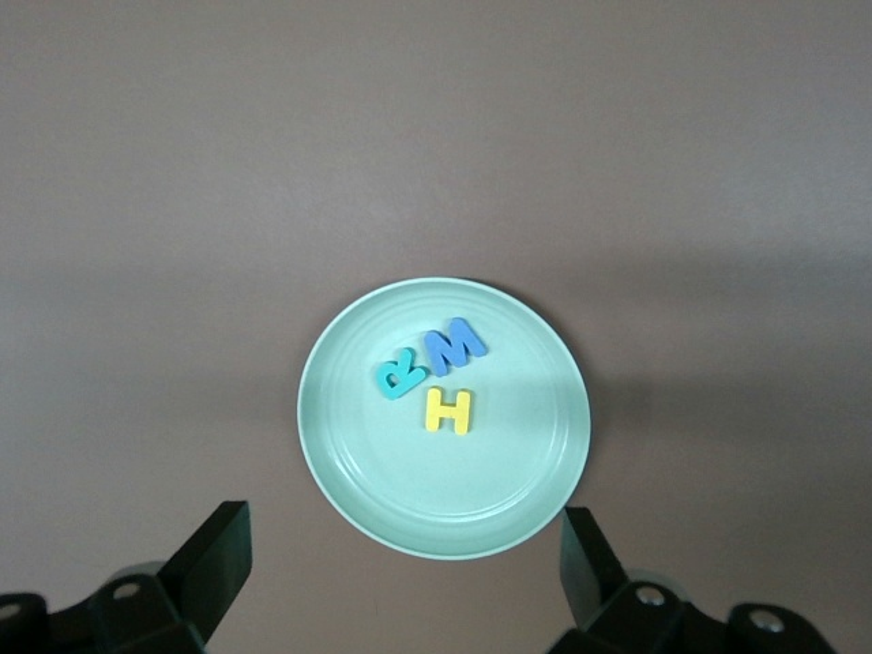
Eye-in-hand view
Q1. gripper has to go left to reach the pale mint green plate seen at <440, 493>?
A1. No

